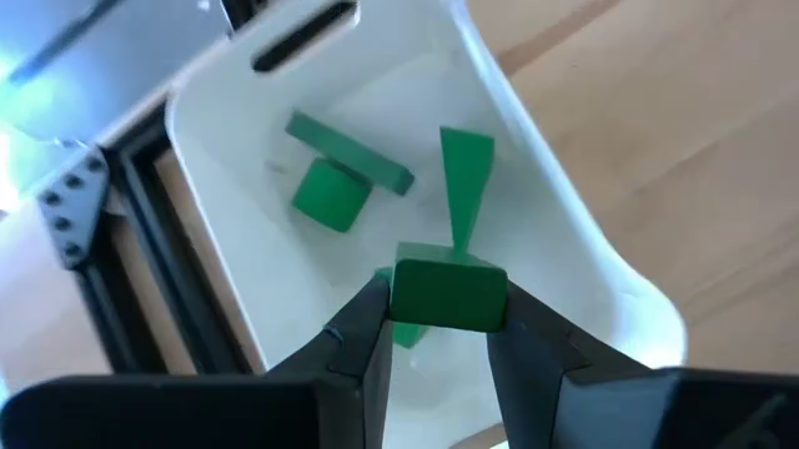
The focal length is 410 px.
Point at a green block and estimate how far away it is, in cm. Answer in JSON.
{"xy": [353, 155], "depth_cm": 21.7}
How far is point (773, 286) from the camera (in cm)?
18.6
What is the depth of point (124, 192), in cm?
25.6
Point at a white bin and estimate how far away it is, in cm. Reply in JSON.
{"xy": [395, 76], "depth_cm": 23.8}
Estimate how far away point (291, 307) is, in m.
0.20
